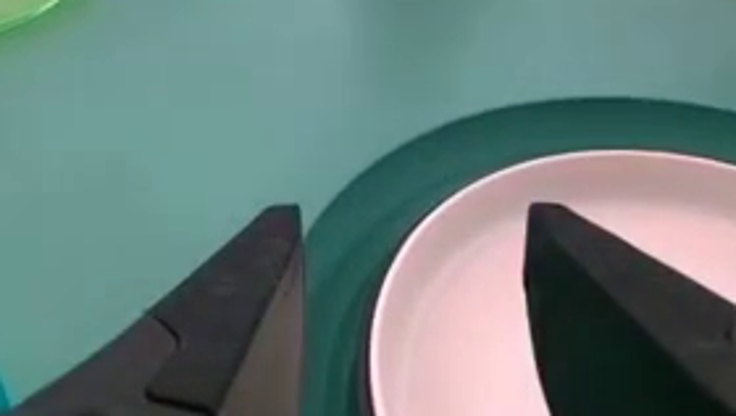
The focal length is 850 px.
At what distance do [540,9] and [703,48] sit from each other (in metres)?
0.085

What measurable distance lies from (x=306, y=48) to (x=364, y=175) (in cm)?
15.6

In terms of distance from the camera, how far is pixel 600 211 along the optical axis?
298 millimetres

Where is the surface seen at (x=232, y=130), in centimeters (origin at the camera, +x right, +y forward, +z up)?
(-5.9, 37.1, 3.4)

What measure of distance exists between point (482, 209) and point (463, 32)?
17.9cm

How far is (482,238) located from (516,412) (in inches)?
2.27

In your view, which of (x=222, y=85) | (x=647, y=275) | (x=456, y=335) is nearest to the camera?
(x=647, y=275)

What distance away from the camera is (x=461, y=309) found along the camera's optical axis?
260 mm

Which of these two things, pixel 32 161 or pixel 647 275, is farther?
pixel 32 161

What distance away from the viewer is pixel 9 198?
33.5 centimetres

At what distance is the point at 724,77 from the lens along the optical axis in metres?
0.409

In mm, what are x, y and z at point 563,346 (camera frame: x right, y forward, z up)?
(21, 94, -15)

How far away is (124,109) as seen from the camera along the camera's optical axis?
381 millimetres

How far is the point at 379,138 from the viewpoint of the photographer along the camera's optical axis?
36.8 cm

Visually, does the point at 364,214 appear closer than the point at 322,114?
Yes

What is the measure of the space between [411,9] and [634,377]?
395 millimetres

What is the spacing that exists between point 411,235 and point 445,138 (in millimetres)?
46

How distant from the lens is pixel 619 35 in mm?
437

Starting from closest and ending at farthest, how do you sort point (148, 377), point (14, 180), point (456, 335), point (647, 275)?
point (148, 377)
point (647, 275)
point (456, 335)
point (14, 180)

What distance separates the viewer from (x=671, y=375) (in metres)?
0.072

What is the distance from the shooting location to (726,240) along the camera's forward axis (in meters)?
0.293

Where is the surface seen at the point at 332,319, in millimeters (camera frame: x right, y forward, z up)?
(-11, 254, -32)
